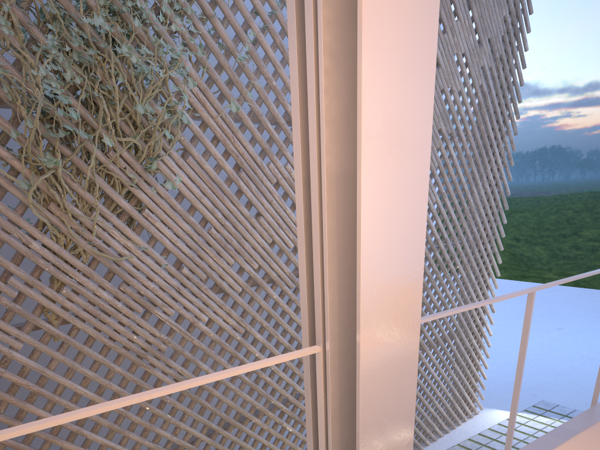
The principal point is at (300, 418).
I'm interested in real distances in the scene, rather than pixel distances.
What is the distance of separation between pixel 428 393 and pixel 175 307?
2526 millimetres

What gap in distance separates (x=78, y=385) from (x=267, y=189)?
1346 millimetres

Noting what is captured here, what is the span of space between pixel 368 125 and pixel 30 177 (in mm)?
1572

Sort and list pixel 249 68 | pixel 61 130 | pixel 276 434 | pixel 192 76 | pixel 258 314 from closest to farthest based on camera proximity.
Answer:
pixel 61 130, pixel 192 76, pixel 249 68, pixel 258 314, pixel 276 434

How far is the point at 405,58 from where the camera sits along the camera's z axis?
0.67 metres

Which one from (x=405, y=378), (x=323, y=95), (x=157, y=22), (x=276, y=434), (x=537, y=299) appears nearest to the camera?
(x=323, y=95)

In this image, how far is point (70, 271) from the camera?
1905 mm

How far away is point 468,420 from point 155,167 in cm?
378

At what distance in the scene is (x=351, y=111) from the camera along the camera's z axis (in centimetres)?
73

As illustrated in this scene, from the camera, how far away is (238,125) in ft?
11.7

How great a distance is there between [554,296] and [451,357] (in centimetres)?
698

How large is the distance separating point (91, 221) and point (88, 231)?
0.14ft

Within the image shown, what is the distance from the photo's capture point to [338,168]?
2.47ft

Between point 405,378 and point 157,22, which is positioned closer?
point 405,378

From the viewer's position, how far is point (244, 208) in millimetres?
2370

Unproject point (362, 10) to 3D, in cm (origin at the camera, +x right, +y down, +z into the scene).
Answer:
(8, -51, 61)

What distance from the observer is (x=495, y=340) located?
7221mm

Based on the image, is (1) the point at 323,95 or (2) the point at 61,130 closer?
(1) the point at 323,95

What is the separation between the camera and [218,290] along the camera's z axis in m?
2.52

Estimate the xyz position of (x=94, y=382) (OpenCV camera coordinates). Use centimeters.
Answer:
(-149, -26, 351)

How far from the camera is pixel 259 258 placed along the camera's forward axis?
8.24 ft

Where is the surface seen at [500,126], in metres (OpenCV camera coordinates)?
(1.57, -2.28, 3.76)
